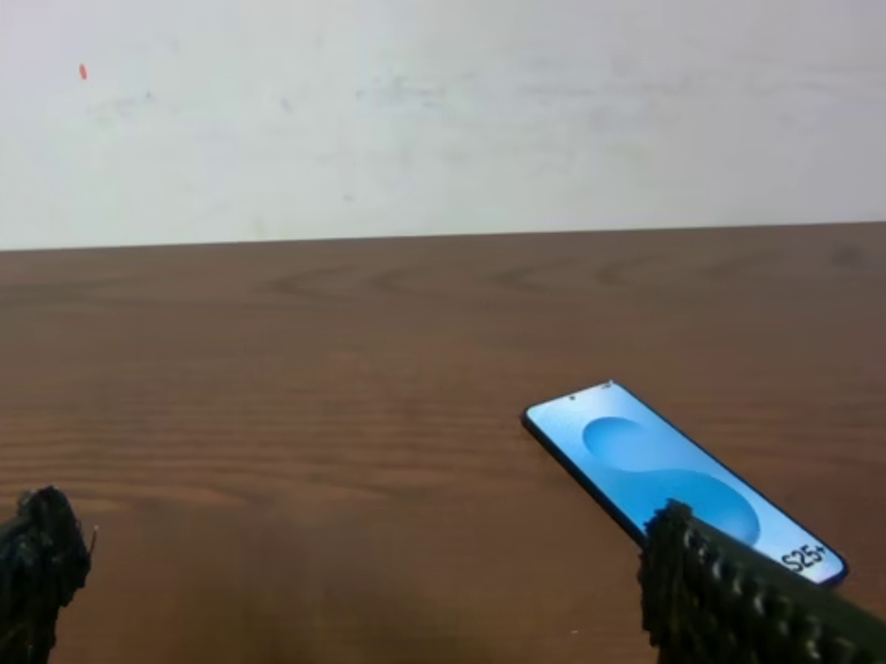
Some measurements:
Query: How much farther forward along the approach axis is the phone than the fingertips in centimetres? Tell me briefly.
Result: Close to 20.0 cm.
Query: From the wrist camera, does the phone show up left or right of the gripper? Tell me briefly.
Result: Right, as far as I can tell.
